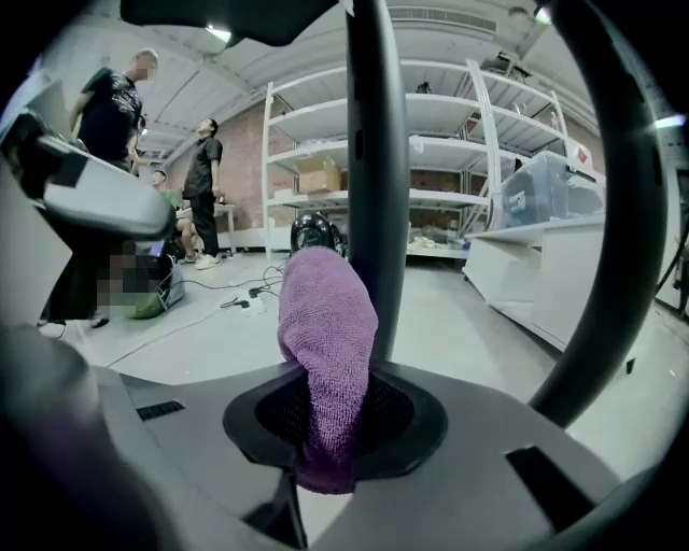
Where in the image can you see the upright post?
(377, 161)

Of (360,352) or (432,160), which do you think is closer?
(360,352)

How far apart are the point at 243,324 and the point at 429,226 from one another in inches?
75.13

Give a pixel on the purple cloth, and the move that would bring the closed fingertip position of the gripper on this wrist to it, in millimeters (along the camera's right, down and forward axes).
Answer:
[326,354], offset (0, -15, -30)

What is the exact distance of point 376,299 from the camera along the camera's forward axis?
12.9 centimetres

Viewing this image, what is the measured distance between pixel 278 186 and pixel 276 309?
6.815 feet

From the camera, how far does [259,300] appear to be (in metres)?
0.646

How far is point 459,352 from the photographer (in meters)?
0.379

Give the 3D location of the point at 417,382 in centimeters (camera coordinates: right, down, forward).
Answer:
(3.5, 4.8, 6.3)

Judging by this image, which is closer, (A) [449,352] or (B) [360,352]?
(B) [360,352]

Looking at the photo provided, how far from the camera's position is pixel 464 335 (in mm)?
450

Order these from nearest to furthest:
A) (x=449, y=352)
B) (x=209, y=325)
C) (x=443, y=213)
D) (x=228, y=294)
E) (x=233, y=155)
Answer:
(x=449, y=352) < (x=209, y=325) < (x=228, y=294) < (x=443, y=213) < (x=233, y=155)

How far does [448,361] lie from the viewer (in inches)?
14.04

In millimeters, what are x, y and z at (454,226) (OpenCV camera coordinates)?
(1282, -579, 1566)

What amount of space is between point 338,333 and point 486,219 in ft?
7.140

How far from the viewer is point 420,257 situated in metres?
1.661

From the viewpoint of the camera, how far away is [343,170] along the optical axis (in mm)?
1688

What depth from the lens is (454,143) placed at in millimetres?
847

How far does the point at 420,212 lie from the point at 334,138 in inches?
53.12
